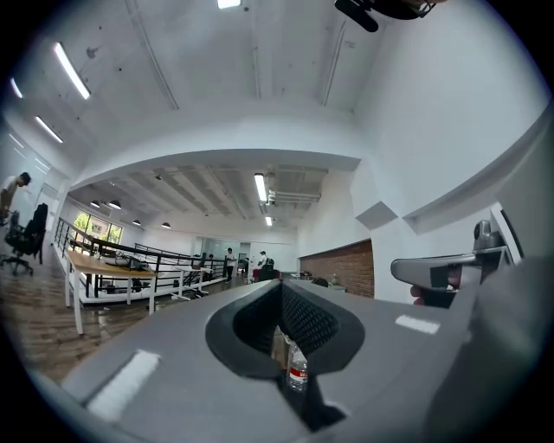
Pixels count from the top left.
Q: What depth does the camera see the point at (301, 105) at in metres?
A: Approximately 3.03 metres
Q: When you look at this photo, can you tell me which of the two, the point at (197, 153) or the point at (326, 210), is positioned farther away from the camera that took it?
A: The point at (326, 210)
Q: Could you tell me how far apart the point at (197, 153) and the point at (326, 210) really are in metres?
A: Approximately 5.31 metres
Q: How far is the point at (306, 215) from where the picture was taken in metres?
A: Approximately 10.00 metres
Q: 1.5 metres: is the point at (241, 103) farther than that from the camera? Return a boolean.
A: True
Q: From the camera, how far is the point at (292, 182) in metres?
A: Approximately 7.18 metres
